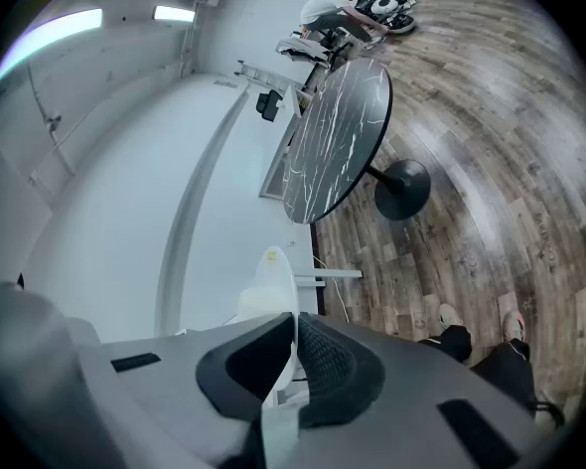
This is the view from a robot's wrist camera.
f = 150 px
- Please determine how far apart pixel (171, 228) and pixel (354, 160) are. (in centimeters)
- 136.0 centimeters
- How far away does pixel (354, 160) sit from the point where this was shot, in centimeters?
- 36.6 centimeters
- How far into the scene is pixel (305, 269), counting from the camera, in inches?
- 37.3 inches
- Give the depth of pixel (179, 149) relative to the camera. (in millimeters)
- 1372 millimeters
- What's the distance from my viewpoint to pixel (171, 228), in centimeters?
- 104.8 centimeters
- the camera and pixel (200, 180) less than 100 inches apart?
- yes
